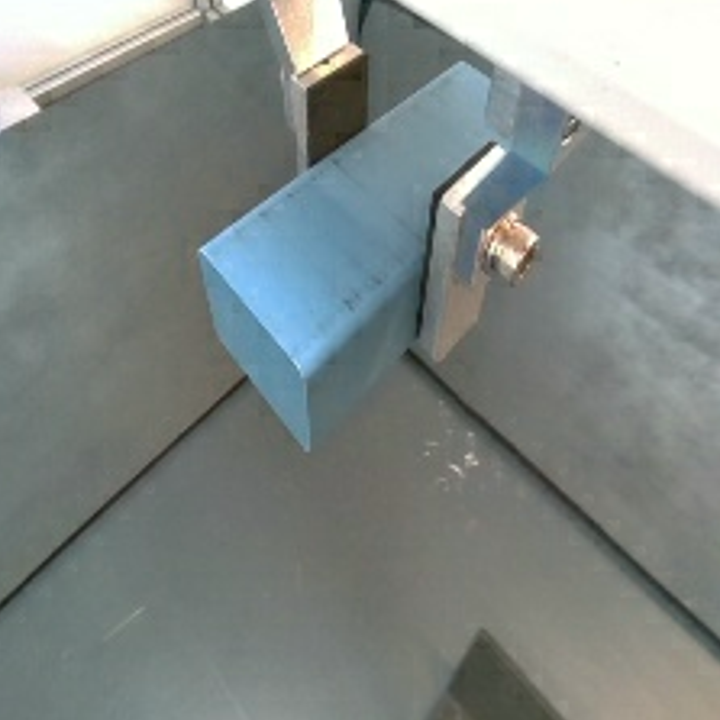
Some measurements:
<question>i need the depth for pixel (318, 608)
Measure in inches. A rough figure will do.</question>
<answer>14</answer>
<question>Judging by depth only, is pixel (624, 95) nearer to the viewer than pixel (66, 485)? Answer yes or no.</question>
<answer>Yes.</answer>
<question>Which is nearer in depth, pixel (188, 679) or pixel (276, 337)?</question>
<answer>pixel (276, 337)</answer>
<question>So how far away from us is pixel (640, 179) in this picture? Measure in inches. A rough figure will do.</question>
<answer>15</answer>
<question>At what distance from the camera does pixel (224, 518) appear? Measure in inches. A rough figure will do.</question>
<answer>15</answer>
